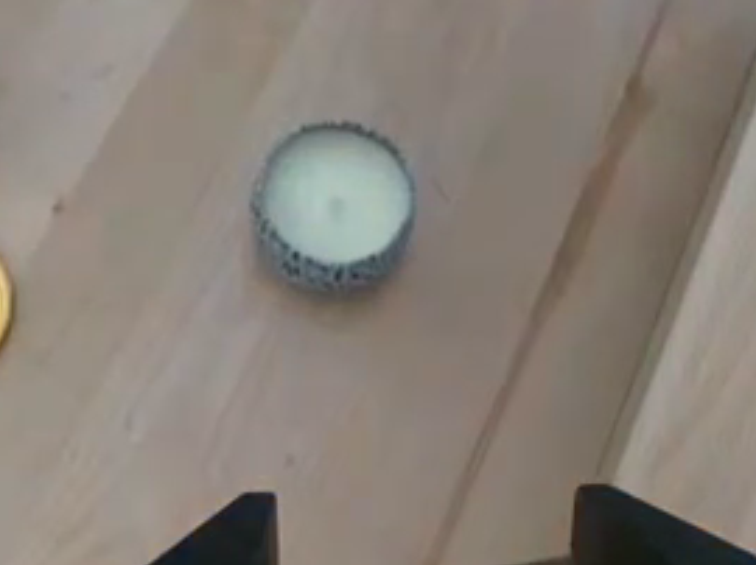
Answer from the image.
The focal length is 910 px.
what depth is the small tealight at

The small tealight sits about 13.4 in away.

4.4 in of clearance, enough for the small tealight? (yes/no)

Yes.

